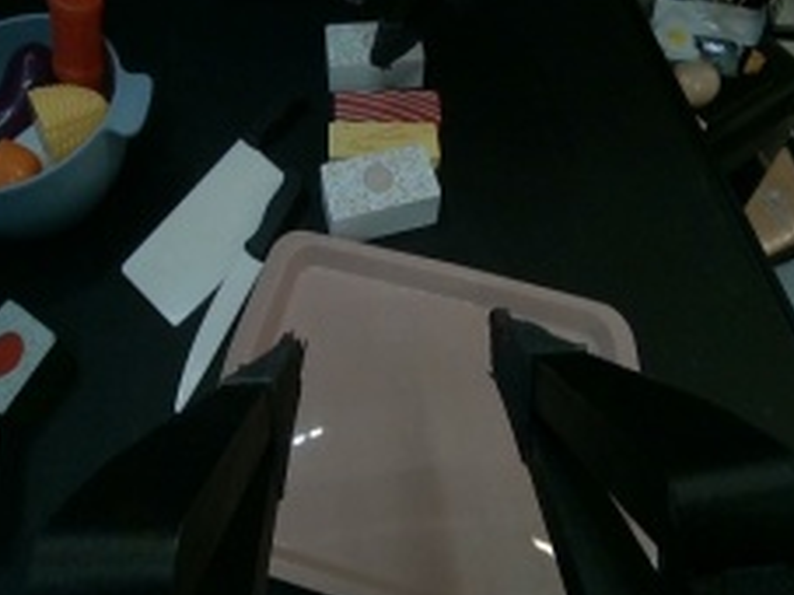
Measured end to end, the white box at pixel x=386, y=190 is approximately 72 mm.
The white box at pixel x=386, y=190 appears at a camera distance of 358 mm.
In this image, the depth of the white knife at pixel x=239, y=278 is roughly 340 mm.
